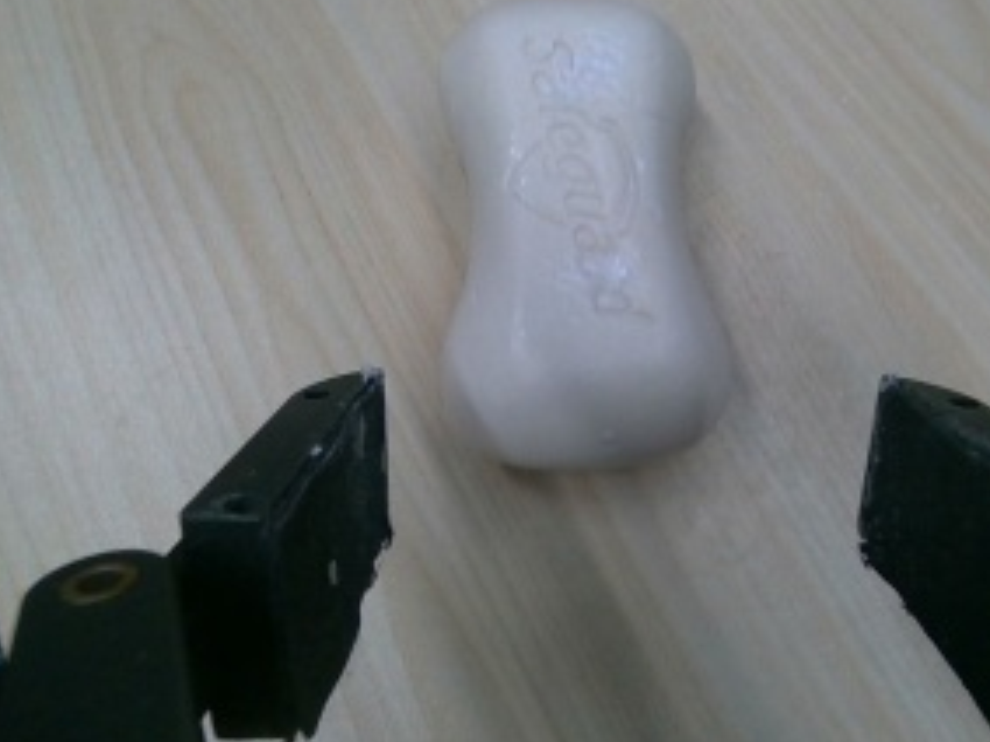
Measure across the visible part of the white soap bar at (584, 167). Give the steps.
Actual size ~ 8.7 cm
Edges: (583, 1), (588, 466)
Size in the image = sqrt((588 - 583)**2 + (466 - 1)**2) = 465 px
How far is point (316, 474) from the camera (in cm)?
7.4
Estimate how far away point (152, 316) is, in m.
0.154
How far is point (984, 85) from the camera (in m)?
0.181
